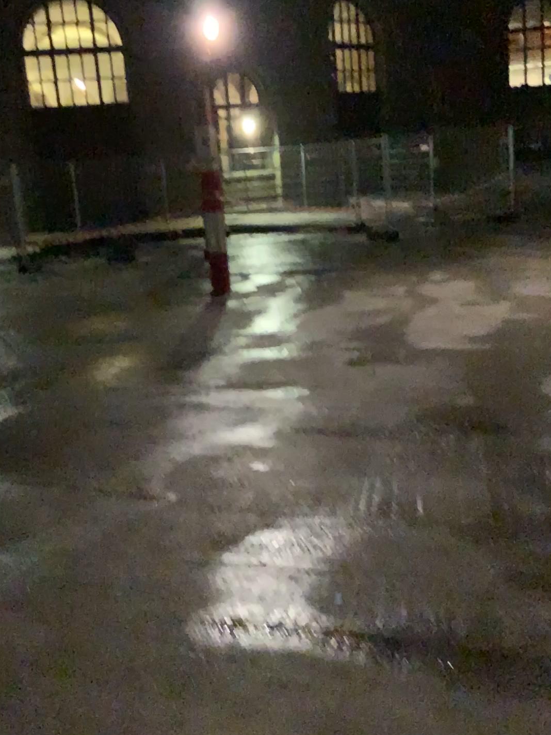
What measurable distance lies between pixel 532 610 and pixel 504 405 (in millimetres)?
2207

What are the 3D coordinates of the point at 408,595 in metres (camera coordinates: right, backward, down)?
(0.43, -2.75, 0.74)

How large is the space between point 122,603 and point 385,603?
0.87 m

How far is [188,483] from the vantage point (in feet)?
12.7

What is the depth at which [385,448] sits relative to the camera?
4187 mm

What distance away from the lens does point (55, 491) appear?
3.88m

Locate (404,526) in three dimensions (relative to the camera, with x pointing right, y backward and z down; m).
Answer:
(0.50, -3.27, 0.62)

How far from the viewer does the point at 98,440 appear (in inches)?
181

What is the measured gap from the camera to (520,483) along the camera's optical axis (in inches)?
142

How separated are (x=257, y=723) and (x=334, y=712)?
20 centimetres

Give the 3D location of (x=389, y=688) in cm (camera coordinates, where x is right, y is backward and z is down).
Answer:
(30, -227, 86)

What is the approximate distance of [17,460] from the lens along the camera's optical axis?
438 centimetres

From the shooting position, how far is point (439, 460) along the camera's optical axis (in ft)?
13.0

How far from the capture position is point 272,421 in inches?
186

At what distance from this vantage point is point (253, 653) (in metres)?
2.47
